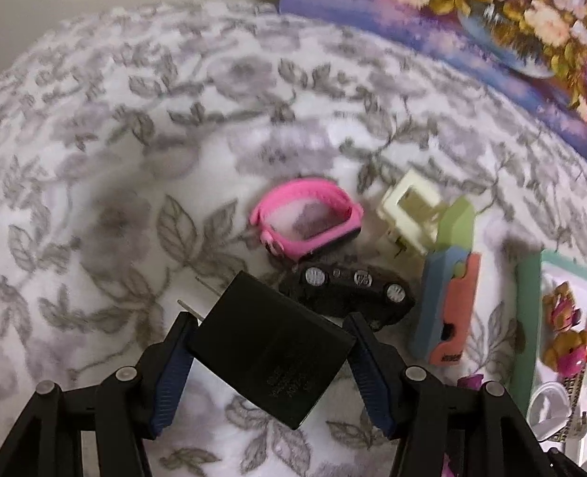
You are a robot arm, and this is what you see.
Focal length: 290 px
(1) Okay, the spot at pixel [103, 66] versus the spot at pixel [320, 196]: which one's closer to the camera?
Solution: The spot at pixel [320, 196]
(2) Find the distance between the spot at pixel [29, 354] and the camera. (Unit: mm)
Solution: 128 millimeters
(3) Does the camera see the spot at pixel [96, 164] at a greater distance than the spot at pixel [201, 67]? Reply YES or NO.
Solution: NO
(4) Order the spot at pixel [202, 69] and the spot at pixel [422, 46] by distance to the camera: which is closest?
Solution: The spot at pixel [202, 69]
